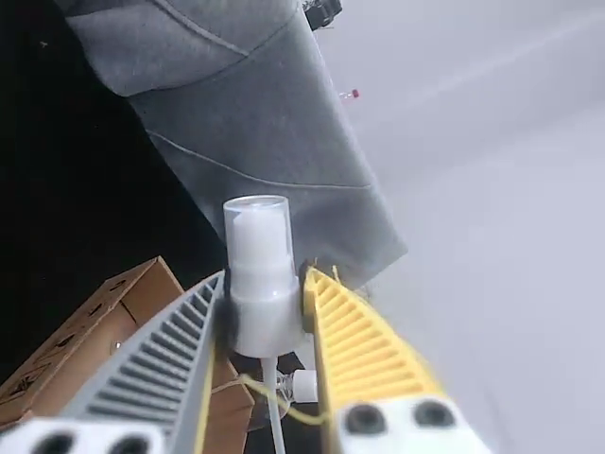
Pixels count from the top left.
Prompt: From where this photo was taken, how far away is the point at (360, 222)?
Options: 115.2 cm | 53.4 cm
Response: 53.4 cm

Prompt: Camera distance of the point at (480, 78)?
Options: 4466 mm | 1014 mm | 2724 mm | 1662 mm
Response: 1662 mm

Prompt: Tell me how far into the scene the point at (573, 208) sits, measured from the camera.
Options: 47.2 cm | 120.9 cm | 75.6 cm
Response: 120.9 cm

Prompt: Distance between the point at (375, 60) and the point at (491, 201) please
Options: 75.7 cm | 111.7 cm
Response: 75.7 cm

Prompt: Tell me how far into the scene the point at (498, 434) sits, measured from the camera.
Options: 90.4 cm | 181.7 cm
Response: 90.4 cm

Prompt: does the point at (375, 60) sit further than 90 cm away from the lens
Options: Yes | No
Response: Yes

